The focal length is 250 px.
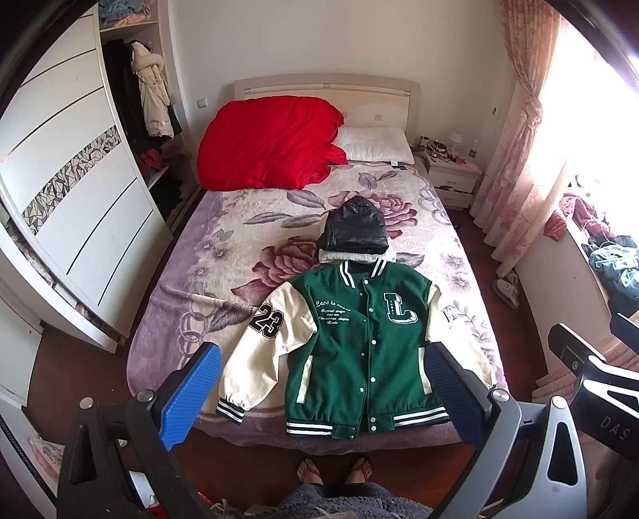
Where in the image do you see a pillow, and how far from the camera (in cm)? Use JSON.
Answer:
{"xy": [376, 146], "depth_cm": 138.5}

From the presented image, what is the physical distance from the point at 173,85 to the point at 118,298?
5.257 feet

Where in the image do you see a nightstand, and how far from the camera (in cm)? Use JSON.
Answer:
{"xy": [451, 176], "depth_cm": 151.5}

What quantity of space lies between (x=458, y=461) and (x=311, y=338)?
3.131 feet

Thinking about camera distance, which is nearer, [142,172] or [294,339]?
[294,339]

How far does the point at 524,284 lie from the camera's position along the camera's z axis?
1237 mm

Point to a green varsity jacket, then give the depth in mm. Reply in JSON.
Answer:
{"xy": [360, 343], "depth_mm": 682}

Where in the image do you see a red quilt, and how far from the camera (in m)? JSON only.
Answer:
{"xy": [268, 144], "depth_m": 1.149}

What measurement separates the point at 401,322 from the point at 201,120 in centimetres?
203.6

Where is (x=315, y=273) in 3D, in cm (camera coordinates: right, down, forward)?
(-2.2, 0.5, 83.3)

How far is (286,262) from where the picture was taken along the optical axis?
2.920 ft

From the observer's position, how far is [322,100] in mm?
1272

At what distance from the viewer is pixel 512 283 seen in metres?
1.28

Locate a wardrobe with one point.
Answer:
[80, 208]

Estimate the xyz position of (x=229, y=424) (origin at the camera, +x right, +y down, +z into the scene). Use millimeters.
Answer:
(-279, 458, 597)

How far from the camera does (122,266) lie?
3.543 feet

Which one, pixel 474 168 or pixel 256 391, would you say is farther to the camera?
pixel 474 168

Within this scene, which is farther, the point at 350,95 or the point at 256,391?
the point at 350,95

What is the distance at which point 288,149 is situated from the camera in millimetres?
1151

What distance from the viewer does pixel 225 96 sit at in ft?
4.61

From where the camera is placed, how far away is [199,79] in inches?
49.61

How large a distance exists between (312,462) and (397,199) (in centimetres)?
128.5
